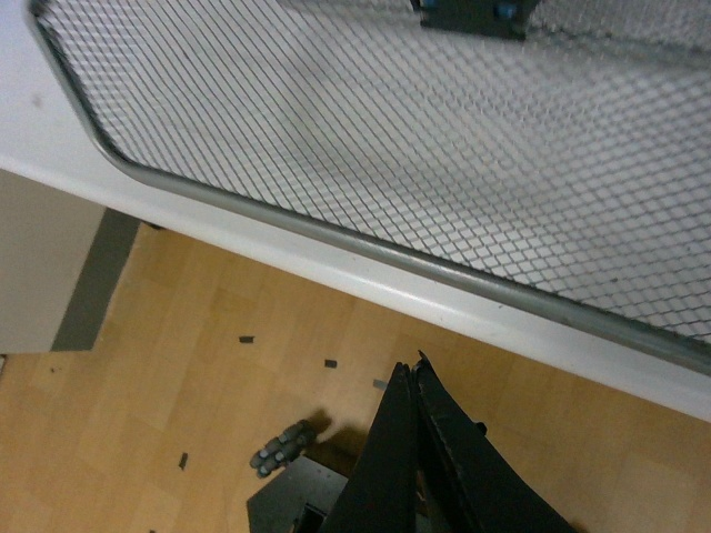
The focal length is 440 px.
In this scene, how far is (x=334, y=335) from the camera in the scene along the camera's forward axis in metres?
1.052

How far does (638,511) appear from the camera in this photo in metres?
0.795

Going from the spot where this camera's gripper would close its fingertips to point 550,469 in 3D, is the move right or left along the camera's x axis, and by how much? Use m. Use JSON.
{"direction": "right", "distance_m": 0.368}

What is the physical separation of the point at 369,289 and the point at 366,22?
0.146m

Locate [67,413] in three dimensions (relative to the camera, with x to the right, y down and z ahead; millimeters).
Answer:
(-826, 406, 1254)

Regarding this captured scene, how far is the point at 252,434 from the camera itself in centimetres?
107.9

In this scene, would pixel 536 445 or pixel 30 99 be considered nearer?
pixel 30 99

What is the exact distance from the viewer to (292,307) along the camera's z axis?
1098 millimetres

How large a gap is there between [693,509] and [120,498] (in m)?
1.296

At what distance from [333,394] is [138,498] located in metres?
0.617

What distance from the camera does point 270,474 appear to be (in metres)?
0.995

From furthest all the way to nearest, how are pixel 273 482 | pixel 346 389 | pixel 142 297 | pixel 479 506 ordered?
1. pixel 142 297
2. pixel 346 389
3. pixel 273 482
4. pixel 479 506

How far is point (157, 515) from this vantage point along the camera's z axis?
1126 mm

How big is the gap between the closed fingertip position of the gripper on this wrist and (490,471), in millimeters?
36

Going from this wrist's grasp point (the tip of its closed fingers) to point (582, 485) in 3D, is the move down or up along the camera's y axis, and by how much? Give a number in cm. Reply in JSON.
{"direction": "down", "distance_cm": 38.2}

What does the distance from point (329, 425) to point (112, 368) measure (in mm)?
659

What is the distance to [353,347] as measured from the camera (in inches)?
40.60

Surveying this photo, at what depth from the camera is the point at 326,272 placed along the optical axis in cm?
23.9

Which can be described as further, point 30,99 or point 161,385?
point 161,385

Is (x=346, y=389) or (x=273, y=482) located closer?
(x=273, y=482)

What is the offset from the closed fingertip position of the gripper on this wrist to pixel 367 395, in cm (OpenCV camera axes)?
(1.8, 25.9, 90.2)

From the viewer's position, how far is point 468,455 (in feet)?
0.230

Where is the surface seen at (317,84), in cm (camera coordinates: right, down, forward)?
(-2.1, -10.4, 24.4)

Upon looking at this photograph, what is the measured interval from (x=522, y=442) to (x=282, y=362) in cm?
56.5

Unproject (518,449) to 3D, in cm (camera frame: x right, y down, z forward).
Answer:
(32.1, 35.1, 86.9)

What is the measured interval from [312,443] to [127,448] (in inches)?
21.78

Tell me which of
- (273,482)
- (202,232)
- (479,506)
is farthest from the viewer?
(273,482)
